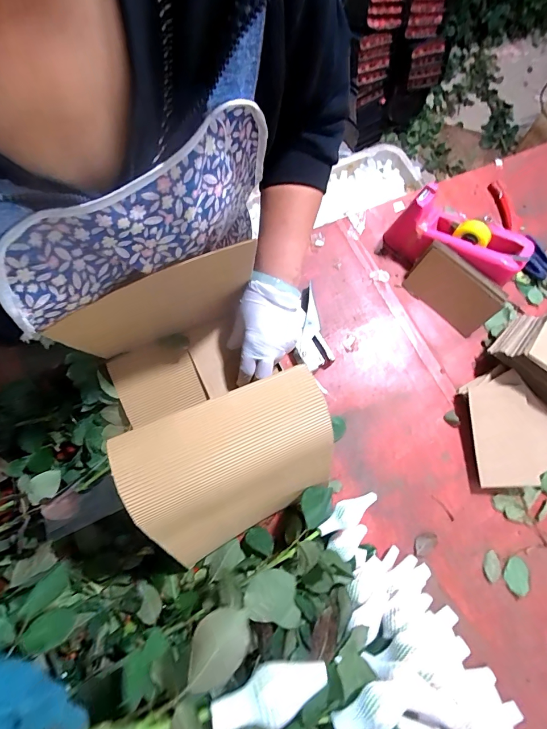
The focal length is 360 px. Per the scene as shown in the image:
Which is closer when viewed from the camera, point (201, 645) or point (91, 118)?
point (91, 118)

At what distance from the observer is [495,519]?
0.515 m

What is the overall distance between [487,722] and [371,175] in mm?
1330

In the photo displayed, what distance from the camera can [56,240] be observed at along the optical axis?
9.74 inches

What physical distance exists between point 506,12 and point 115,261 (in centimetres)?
220.1

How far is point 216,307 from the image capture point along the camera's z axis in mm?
502

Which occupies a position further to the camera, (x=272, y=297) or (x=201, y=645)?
(x=272, y=297)

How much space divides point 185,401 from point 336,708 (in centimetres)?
35.7

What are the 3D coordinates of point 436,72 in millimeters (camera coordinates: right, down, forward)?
(617, -1107, 1353)

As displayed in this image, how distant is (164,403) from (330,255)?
37.3 centimetres

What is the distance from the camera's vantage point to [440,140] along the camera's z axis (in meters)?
1.652

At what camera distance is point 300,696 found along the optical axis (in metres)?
0.252

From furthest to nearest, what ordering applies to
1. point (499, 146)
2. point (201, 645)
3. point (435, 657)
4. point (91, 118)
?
point (499, 146), point (435, 657), point (201, 645), point (91, 118)

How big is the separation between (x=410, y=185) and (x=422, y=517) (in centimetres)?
111.1

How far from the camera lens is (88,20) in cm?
17.6

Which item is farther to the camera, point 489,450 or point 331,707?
point 489,450

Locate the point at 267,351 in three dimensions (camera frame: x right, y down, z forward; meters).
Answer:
(-0.007, -0.017, 0.444)

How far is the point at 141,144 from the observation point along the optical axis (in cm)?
22.5

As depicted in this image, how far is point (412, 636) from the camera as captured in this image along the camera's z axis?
378mm

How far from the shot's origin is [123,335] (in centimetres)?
48.8

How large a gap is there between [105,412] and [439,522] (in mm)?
493

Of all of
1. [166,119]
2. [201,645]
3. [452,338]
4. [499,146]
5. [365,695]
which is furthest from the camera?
[499,146]

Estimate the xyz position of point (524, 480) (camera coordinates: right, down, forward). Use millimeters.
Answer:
(331, 153, 470)
